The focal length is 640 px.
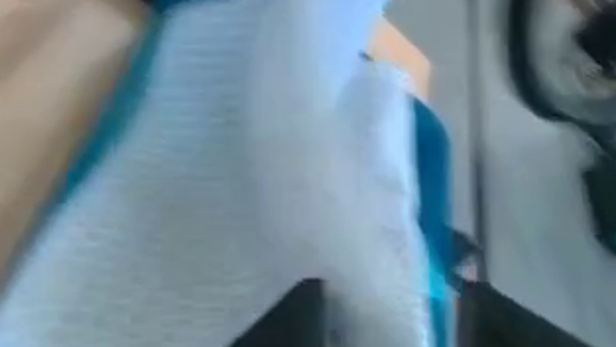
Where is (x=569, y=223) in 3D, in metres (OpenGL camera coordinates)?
(1.192, -0.229, -2.887)

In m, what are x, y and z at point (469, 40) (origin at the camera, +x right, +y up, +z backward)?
(0.777, 0.636, -3.109)

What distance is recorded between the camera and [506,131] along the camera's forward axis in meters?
2.910

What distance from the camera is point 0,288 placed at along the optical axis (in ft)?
0.769

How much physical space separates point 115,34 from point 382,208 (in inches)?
6.51

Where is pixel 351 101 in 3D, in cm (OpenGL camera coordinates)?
(2.1, 3.5, -31.9)

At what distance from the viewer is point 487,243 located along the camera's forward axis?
2.320 metres

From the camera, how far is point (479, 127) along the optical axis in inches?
108.06

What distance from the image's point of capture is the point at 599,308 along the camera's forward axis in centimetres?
269.0

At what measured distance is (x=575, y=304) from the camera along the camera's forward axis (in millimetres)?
2555

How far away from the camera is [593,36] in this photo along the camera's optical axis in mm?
4048

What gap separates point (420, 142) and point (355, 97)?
0.256 feet

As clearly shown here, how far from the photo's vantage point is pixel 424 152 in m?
0.381

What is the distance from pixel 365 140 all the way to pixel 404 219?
0.043 m

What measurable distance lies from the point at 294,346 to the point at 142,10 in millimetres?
310

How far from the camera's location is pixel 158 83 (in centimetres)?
26.1
